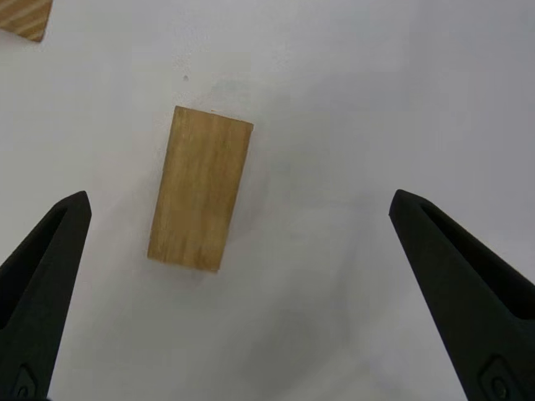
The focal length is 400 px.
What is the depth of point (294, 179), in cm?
18.3
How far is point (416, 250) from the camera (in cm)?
11.2
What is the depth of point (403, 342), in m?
0.201
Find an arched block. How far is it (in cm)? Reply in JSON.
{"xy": [200, 189], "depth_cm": 15.4}
